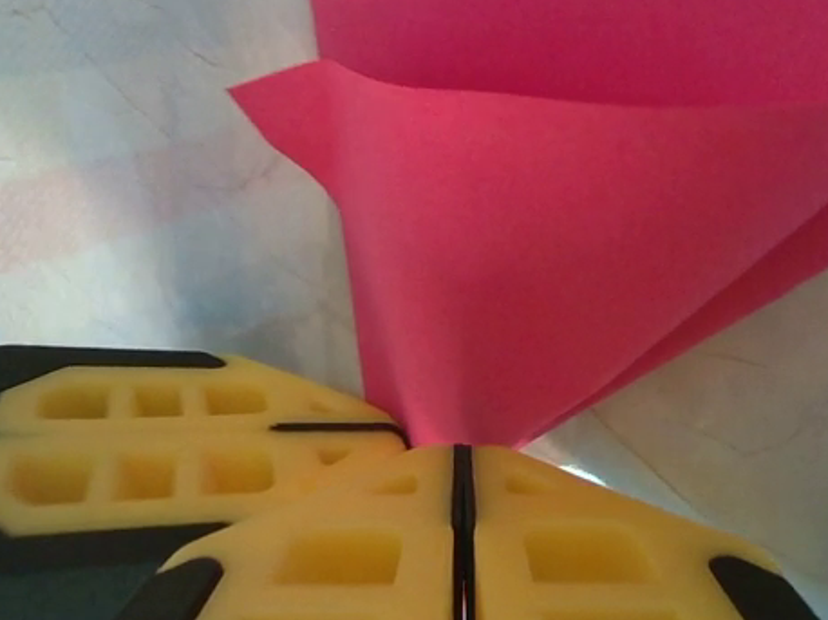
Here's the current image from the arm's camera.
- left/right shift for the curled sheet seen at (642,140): 1.8 centimetres to the right
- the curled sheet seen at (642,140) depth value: 7.3 centimetres
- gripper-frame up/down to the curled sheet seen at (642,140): 4.7 centimetres up
